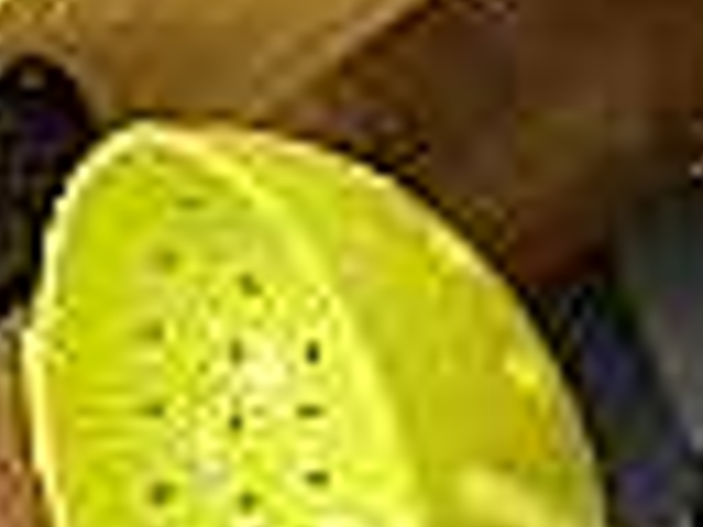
* **depth at the yellow-green perforated bowl located at 258,444:** 21.0 centimetres.
* **sensor-to-point 356,433 distance:** 20.1 centimetres.
* **the yellow-green perforated bowl located at 258,444 / point 137,290 distance:** 4.1 centimetres.
* **estimated depth of point 587,499:** 13.2 centimetres.
* **point 411,279 distance from viewpoint:** 14.1 centimetres.
* **more remote of point 521,137 and point 280,433:** Point 521,137.
* **estimated 3D distance, point 411,279 to point 356,433:** 6.9 centimetres.
* **depth to point 192,115:** 41.5 centimetres.
